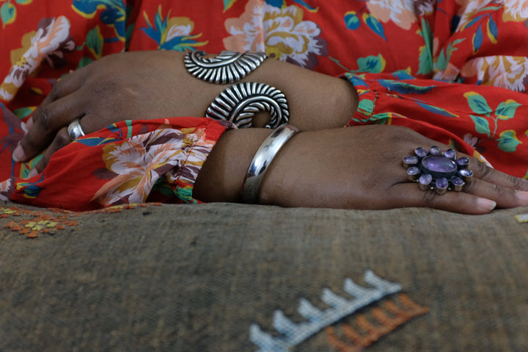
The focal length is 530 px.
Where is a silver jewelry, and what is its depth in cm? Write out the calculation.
Position in the image: (249, 104)
Edges: (210, 105), (287, 105)
Span in the image = 287 - 210 = 77 px
Actual span ≈ 5.5 cm
Distance = focal length · actual span / span in the image = 530 · 5.5 / 77 = 37.9 cm
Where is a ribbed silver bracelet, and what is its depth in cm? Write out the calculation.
Position in the image: (265, 161)
Edges: (242, 200), (287, 123)
Span in the image = √((287 - 242)² + (200 - 123)²) = 89 px
Actual span ≈ 5.5 cm
Distance = focal length · actual span / span in the image = 530 · 5.5 / 89 = 32.8 cm
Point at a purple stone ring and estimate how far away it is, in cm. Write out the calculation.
Position in the image: (438, 170)
Edges: (403, 162), (471, 176)
Span in the image = √((471 - 403)² + (176 - 162)²) = 69 px
Actual span ≈ 3.9 cm
Distance = focal length · actual span / span in the image = 530 · 3.9 / 69 = 30.0 cm
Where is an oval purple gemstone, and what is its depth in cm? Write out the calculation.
Position in the image: (439, 164)
Edges: (422, 161), (456, 167)
Span in the image = √((456 - 422)² + (167 - 161)²) = 35 px
Actual span ≈ 2.0 cm
Distance = focal length · actual span / span in the image = 530 · 2.0 / 35 = 30.3 cm
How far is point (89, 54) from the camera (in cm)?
44.7
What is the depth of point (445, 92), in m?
0.371
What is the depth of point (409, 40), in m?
0.431
